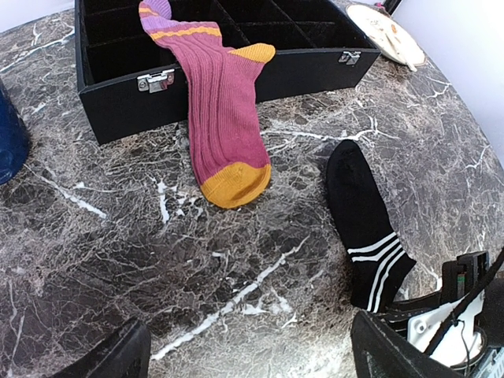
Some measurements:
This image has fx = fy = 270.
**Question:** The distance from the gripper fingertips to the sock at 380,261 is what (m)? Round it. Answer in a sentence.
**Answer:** The sock at 380,261 sits 0.21 m from the gripper's fingertips.

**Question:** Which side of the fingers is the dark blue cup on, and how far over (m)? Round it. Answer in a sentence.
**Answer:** The sideways correction needed to align the end effector with the dark blue cup is 0.22 m to the left.

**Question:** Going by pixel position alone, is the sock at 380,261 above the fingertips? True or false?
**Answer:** True.

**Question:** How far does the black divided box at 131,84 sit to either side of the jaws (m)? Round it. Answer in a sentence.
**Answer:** The lateral shift required before the jaws line up with the black divided box is 0.09 m to the left.

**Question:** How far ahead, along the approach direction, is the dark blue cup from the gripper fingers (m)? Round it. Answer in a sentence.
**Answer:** The forward distance from the fingertips along the gripper's pointing direction to the dark blue cup is 0.12 m.

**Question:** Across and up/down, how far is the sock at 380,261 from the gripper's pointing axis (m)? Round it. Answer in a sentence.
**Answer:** The sideways and vertical offset from the gripper's axis to the sock at 380,261 is 0.14 m to the right and 0.08 m down.

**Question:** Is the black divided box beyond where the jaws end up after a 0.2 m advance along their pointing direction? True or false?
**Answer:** false

